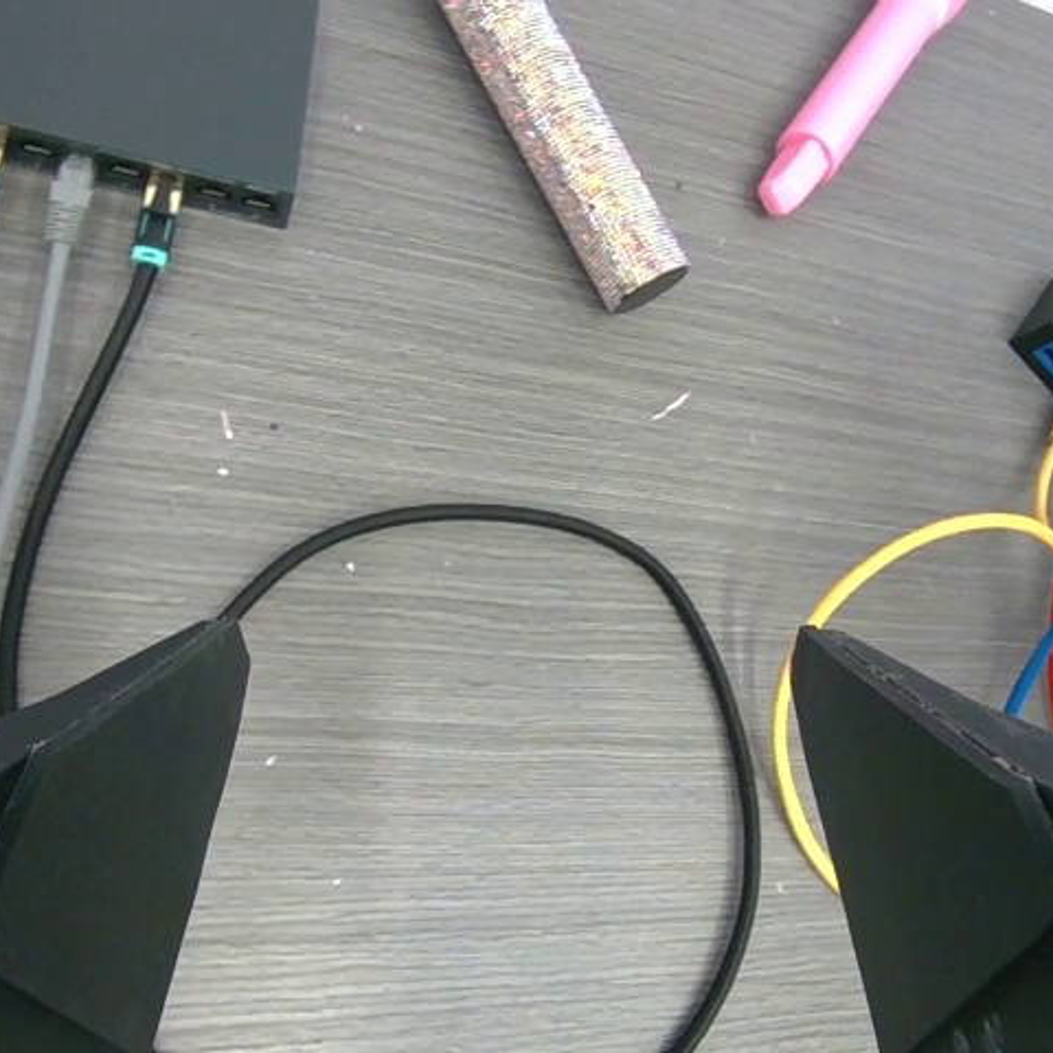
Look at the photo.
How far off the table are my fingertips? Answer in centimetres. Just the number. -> 20
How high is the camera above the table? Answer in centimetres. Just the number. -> 34
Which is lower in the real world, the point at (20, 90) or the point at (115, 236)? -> point at (115, 236)
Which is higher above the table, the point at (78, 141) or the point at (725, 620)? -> point at (78, 141)
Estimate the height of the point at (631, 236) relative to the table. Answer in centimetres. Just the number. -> 3
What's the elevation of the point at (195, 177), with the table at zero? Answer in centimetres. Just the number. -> 2
